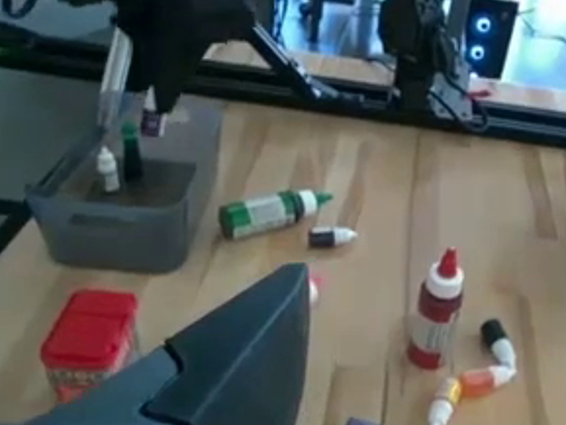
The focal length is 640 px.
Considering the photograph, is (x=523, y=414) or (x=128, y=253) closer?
(x=523, y=414)

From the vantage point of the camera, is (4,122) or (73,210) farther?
(4,122)

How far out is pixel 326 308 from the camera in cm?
58.4

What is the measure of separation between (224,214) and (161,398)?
0.58m

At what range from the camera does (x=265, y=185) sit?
2.399 ft

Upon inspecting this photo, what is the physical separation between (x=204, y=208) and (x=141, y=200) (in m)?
0.07

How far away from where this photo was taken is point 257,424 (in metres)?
0.08

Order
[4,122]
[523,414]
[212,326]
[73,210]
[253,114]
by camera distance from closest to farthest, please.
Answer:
[212,326] → [523,414] → [73,210] → [253,114] → [4,122]

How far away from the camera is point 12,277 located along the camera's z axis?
23.95 inches

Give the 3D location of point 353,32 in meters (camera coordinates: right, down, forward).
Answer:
(0.349, -0.883, 3.075)

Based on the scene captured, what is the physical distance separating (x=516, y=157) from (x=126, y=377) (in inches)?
31.10

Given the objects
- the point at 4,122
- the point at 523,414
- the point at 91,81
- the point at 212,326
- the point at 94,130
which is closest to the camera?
the point at 212,326

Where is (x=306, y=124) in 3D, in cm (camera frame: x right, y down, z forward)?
(3.3, -11.6, 84.1)

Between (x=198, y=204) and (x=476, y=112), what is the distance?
41.7 cm

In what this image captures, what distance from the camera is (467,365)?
0.53m

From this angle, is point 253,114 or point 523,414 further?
point 253,114

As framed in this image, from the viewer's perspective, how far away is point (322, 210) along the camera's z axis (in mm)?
697

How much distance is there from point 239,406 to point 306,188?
65.4cm

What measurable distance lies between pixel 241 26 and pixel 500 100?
0.53 meters

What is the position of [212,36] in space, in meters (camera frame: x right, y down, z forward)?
(-0.049, -0.128, 0.472)

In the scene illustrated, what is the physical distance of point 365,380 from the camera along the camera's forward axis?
1.703 feet

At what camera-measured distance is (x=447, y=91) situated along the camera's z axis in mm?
837

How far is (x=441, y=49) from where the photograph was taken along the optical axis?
786mm
